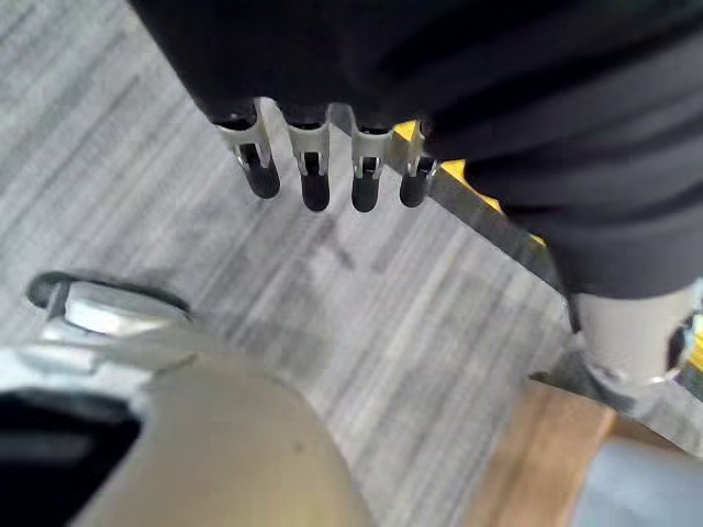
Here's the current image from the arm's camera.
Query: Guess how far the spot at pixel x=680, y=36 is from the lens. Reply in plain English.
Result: About 46 mm from the camera.
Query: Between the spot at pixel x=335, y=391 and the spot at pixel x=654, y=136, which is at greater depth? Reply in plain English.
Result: The spot at pixel x=335, y=391 lies farther out.
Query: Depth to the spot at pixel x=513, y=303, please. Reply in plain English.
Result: The camera is 731 mm from the spot at pixel x=513, y=303.
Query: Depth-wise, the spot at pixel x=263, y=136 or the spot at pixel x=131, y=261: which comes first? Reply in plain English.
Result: Pretty sure it's the spot at pixel x=263, y=136.
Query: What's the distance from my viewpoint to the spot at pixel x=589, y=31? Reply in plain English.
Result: Around 45 mm.
